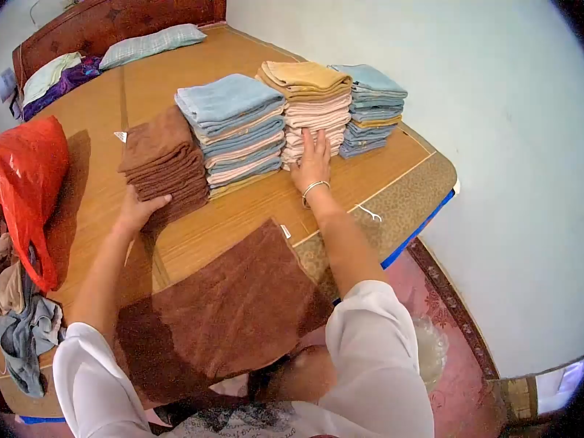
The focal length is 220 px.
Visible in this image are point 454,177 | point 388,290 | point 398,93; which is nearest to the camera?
point 388,290

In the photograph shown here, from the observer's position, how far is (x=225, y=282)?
1.197ft

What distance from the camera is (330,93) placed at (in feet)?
1.319

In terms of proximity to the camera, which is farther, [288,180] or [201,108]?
[288,180]

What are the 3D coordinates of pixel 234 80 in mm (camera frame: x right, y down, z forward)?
(-120, -296, 400)

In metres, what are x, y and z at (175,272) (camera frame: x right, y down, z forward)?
(-0.208, 0.097, 0.356)

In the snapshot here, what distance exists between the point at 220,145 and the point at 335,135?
28.2 cm

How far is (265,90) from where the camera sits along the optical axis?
368 millimetres

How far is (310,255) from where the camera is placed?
420mm

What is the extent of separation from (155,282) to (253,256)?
0.192m

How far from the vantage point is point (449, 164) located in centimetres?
61.8

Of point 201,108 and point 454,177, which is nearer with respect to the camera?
point 201,108

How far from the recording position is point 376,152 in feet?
1.923

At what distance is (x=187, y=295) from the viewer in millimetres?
339

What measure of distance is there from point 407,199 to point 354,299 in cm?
35.9

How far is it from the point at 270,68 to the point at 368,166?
0.343m

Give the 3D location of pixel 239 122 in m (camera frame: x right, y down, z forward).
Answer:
(-0.091, -0.167, 0.356)

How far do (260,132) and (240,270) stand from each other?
0.254 m

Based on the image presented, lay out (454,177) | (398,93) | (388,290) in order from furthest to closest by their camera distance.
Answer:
1. (454,177)
2. (398,93)
3. (388,290)

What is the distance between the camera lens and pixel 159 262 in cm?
35.8

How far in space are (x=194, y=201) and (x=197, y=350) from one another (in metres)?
0.280

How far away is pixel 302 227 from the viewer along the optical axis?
0.439m
